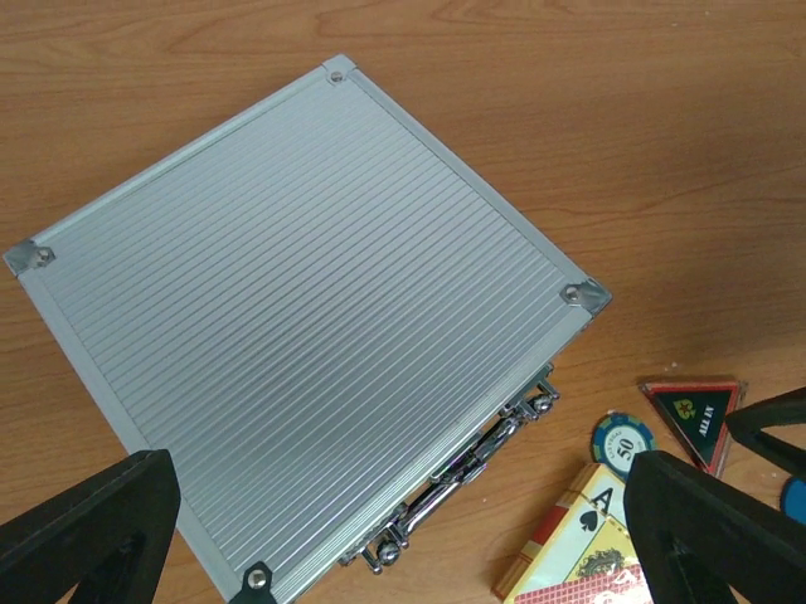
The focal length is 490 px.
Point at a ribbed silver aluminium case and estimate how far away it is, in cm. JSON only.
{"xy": [306, 302], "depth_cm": 22.1}
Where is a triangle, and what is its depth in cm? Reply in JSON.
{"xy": [693, 408], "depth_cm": 30.1}
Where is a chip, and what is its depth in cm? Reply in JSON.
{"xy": [622, 434], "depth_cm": 29.3}
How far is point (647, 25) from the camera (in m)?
0.398
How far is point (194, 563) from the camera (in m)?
0.255
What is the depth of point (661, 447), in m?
0.295
